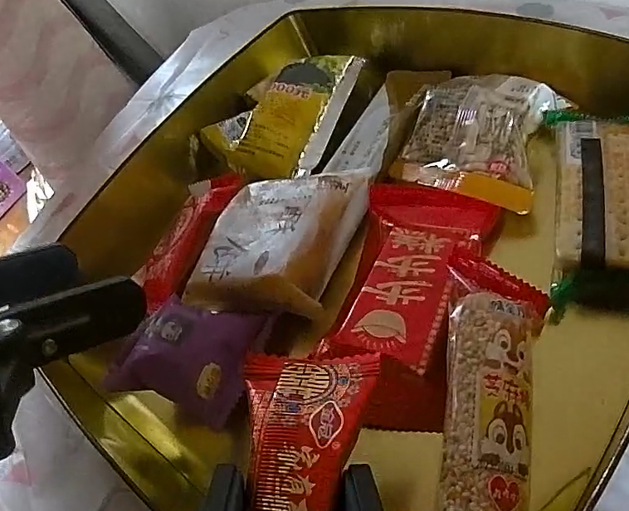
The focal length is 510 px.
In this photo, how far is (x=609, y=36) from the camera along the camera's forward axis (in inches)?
8.15

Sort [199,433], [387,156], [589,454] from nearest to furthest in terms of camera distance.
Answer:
[589,454], [199,433], [387,156]

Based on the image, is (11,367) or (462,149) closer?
(11,367)

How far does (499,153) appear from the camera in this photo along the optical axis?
223mm

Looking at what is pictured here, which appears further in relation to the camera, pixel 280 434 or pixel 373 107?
pixel 373 107

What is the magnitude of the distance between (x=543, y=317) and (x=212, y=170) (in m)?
0.213

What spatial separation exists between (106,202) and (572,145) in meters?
0.247

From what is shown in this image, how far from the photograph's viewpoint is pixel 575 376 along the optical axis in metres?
0.158

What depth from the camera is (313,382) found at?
0.117 metres

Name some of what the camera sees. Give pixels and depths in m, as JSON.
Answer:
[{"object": "long red patterned snack packet", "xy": [303, 468], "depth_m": 0.102}]

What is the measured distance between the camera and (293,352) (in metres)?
0.214

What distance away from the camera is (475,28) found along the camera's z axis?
267mm

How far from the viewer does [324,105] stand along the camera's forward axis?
28.2 cm

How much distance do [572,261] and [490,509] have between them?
0.102 metres

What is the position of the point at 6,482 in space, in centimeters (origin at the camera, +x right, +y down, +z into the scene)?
(-18.0, 12.6, 23.5)

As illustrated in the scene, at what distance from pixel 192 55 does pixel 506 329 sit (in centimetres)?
43.8

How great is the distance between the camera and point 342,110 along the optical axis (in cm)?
28.8

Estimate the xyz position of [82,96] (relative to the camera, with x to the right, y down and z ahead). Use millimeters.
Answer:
(-238, -174, 480)
